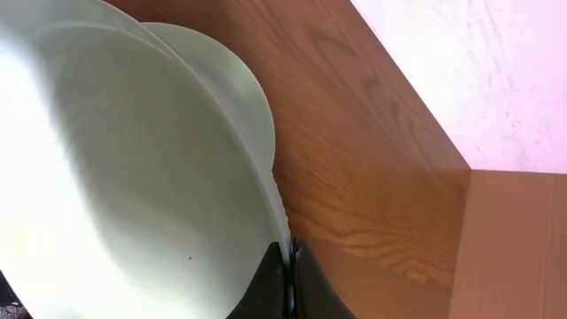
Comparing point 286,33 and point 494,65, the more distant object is point 494,65.
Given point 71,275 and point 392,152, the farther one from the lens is point 392,152.
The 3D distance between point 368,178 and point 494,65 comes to 10.5 in.
